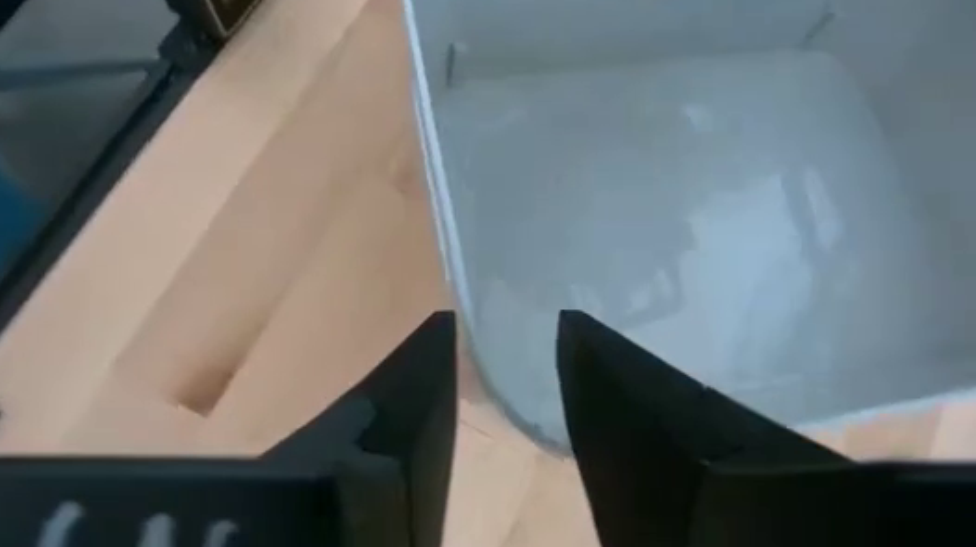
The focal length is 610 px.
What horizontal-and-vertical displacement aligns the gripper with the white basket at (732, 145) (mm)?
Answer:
93 mm right, 7 mm up
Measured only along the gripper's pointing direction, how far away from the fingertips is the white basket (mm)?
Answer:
~123 mm
